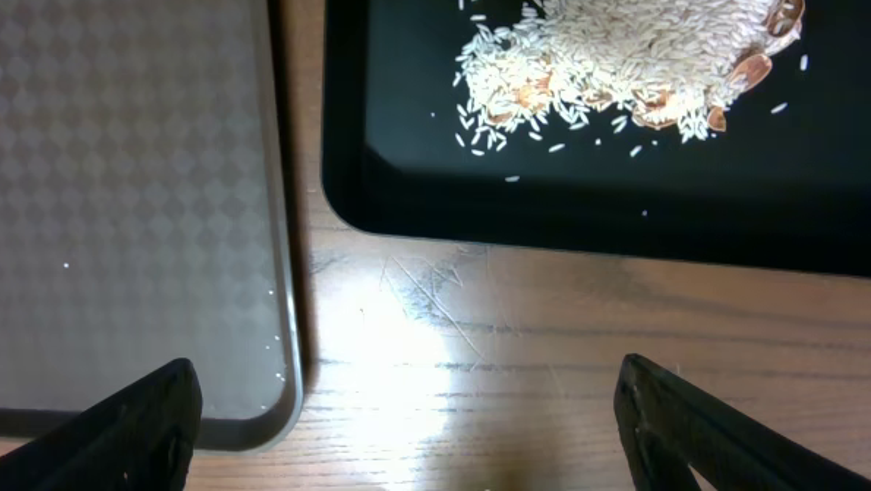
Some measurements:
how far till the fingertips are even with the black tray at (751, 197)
Estimated 134 millimeters.
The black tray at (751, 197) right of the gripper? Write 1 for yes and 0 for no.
1
